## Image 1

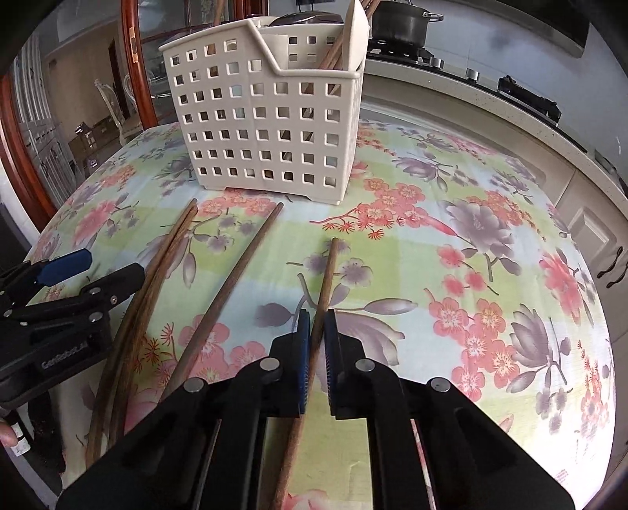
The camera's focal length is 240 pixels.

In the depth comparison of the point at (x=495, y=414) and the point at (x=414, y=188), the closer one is the point at (x=495, y=414).
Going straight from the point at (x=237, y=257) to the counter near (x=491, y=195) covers 28 cm.
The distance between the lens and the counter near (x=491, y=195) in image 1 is 22 cm.
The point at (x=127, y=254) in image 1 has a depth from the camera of 16 cm.
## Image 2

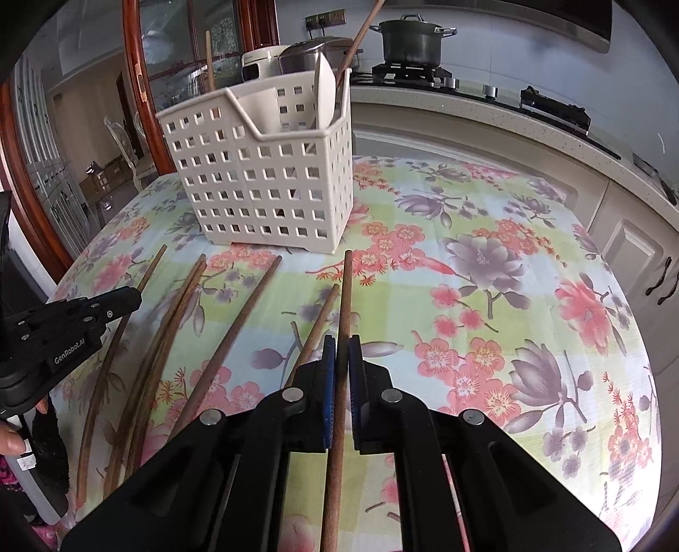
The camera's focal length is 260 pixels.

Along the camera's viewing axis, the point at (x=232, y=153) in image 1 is 18 cm out.
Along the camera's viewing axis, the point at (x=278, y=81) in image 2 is 18 cm out.
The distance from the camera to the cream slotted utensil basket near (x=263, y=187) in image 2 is 19 cm.
